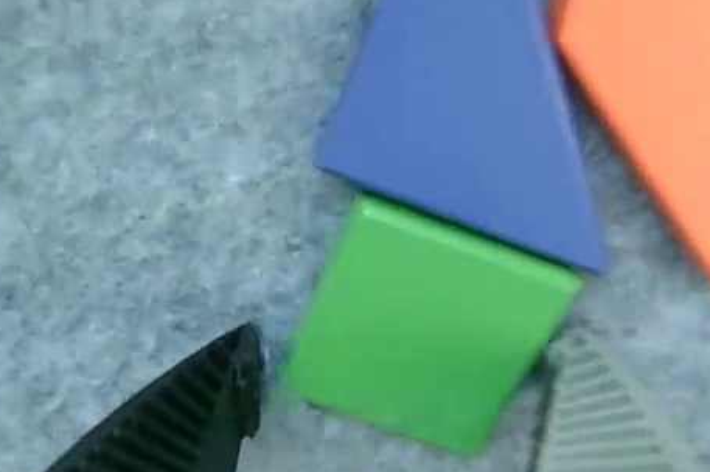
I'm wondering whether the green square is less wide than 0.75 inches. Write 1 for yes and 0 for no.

0

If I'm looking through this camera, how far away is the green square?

3.9 inches.

